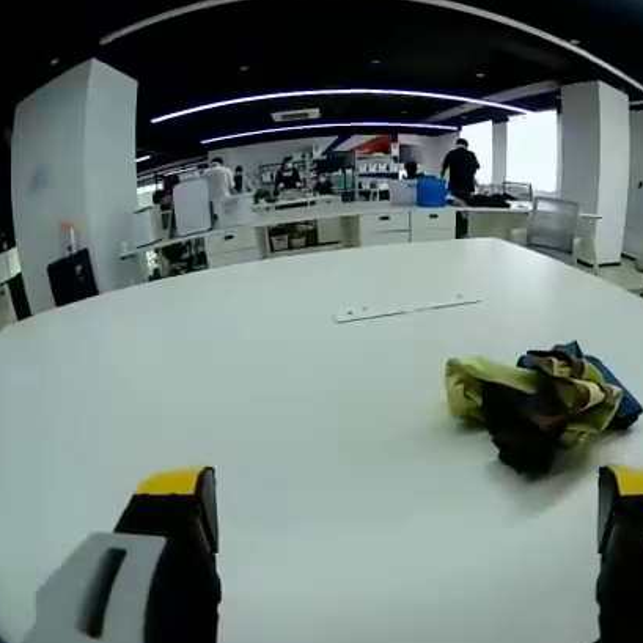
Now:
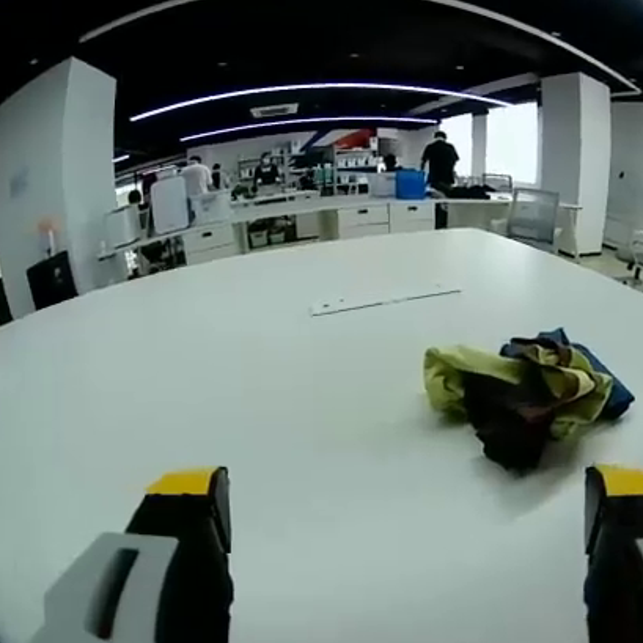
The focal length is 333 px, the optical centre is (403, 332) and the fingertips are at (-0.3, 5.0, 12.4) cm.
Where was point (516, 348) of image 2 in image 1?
[532, 359]
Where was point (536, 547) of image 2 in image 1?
[545, 550]
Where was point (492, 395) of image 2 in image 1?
[508, 403]
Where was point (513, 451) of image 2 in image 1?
[525, 458]
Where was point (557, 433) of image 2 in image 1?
[567, 441]
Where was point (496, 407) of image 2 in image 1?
[511, 415]
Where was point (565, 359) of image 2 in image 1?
[578, 371]
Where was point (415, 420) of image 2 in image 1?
[434, 426]
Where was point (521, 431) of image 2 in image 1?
[535, 439]
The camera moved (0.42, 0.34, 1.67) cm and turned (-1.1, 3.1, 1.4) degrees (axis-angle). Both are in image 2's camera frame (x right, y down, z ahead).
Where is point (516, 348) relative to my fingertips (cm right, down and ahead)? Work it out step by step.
Match in image 1: (532, 359)
Lens distortion: small
With the camera's turn undone = (532, 359) rotated by (1.1, -3.1, -1.4) degrees = (512, 349)
Shift in x = 512 − 516 = -4 px, too small to triangulate
Depth ≈ 31.8 cm
Right of the camera ≈ 11.3 cm
Down from the camera ≈ 1.6 cm
Offset = (right, down, depth) − fingertips = (11.3, 1.6, 31.8) − (-0.3, 5.0, 12.4) = (11.6, -3.4, 19.4) cm
Between the fingers? no
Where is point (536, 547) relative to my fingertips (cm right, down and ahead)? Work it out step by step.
Match in image 1: (545, 550)
Lens distortion: too large to triangulate
Depth ≈ 19.7 cm
Right of the camera ≈ 10.1 cm
Down from the camera ≈ 16.2 cm
Offset = (right, down, depth) − fingertips = (10.1, 16.2, 19.7) − (-0.3, 5.0, 12.4) = (10.4, 11.2, 7.3) cm
Between the fingers? no
